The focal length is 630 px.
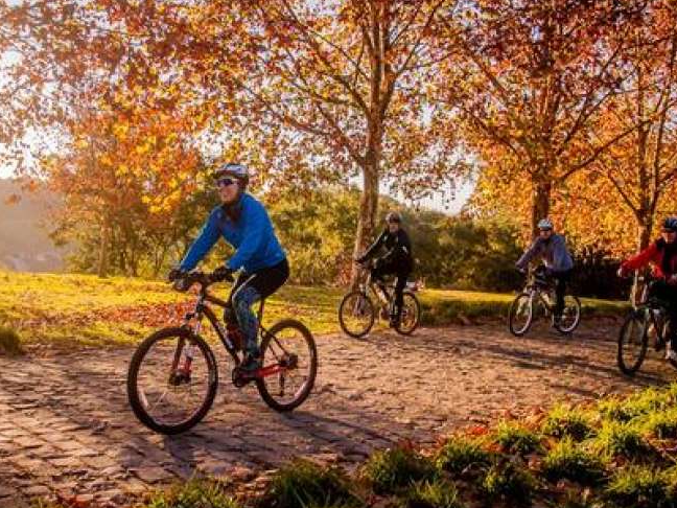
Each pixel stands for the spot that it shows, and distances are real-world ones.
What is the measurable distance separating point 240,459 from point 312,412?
6.34 feet

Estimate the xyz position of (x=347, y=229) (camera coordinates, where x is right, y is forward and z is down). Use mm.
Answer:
(863, 67241, -2630)

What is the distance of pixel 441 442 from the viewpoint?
6218 mm

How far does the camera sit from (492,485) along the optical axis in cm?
492

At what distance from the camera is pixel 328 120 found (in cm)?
1730

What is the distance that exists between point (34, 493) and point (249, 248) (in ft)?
9.65

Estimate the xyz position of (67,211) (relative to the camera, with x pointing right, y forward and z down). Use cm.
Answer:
(-1897, 4274, -295)

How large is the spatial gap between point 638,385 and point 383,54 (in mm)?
10345

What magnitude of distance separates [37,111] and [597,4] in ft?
42.2

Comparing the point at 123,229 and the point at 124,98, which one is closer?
the point at 124,98

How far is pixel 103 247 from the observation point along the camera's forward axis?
132 feet

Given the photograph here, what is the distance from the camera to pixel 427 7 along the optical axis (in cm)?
1673

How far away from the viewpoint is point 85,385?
25.6ft

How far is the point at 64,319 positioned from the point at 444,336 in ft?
30.4

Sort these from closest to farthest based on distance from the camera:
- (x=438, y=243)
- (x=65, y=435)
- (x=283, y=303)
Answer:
1. (x=65, y=435)
2. (x=283, y=303)
3. (x=438, y=243)

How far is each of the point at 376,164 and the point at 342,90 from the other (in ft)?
8.39

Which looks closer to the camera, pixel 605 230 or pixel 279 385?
pixel 279 385

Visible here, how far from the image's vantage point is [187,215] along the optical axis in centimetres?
5292

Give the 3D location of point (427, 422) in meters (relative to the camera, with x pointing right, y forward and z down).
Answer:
(0.97, 7.16, 1.86)

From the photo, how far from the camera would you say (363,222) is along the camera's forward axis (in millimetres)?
17905

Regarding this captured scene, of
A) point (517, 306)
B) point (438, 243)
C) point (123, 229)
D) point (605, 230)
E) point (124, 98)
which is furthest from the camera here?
point (438, 243)

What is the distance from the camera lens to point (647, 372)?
37.7 ft

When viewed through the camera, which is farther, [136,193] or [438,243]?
[438,243]
